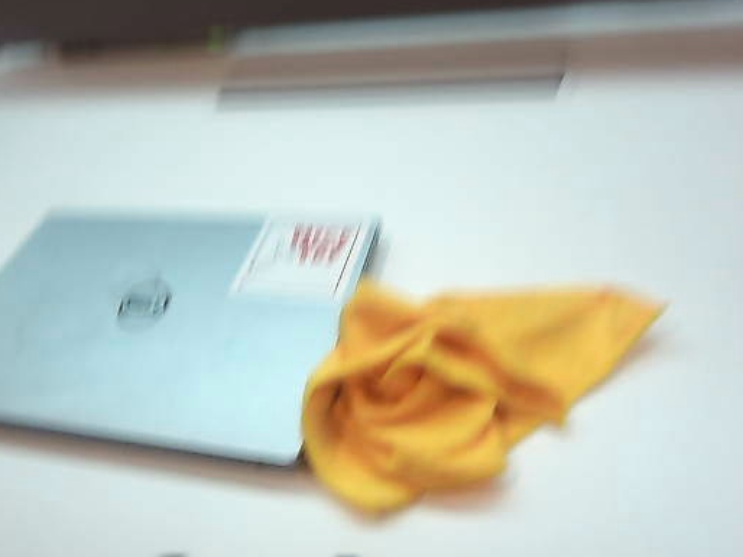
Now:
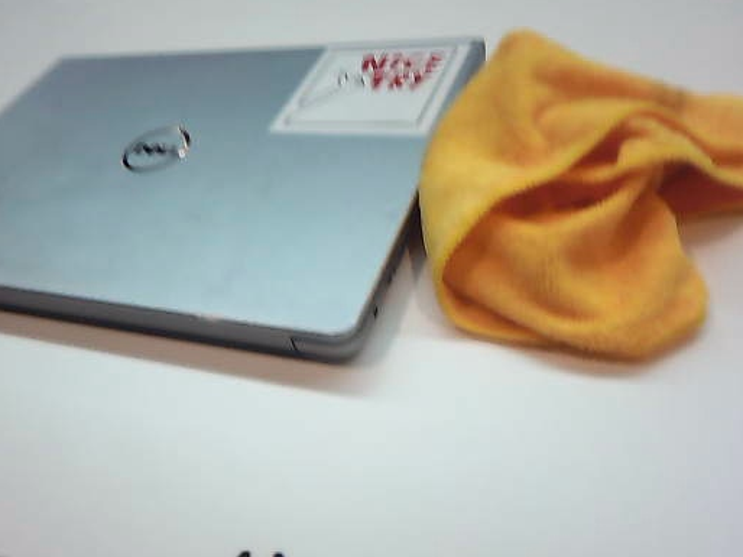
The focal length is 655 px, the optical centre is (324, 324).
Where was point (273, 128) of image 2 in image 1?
[232, 288]
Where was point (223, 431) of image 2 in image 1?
[210, 527]
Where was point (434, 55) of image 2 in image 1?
[346, 229]
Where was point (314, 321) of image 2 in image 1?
[268, 450]
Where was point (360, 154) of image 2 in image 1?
[295, 315]
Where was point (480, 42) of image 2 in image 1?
[378, 219]
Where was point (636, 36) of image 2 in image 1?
[486, 214]
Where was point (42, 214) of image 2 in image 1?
[59, 359]
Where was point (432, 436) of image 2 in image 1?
[347, 525]
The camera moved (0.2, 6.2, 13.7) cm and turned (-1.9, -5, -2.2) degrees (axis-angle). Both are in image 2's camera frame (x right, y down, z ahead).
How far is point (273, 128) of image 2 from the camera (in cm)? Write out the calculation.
Same point in image 1: (232, 288)
Lens distortion: small
With the camera's turn undone = (232, 288) rotated by (1.9, 5, 2.2) degrees = (291, 264)
Parallax in y = 264 - 128 = 136 px
Pixels from centre = 264 - 324 = -60 px
Depth = (focal length · move down - pixels from centre · move ahead) / parallax = (655 · 6.2 - (-60) · 13.7) / 136 = (4061 - (-822)) / 136 = 4883 / 136 = 35.9 cm
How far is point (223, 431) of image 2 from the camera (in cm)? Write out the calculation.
Same point in image 1: (210, 527)
Lens distortion: small
With the camera's turn undone = (210, 527) rotated by (1.9, 5, 2.2) degrees = (262, 498)
Parallax in y = 498 - 431 = 67 px
Pixels from centre = 498 - 324 = 174 px
Depth = (focal length · move down - pixels from centre · move ahead) / parallax = (655 · 6.2 - 174 · 13.7) / 67 = (4061 - 2383.8) / 67 = 1677.2 / 67 = 25.0 cm
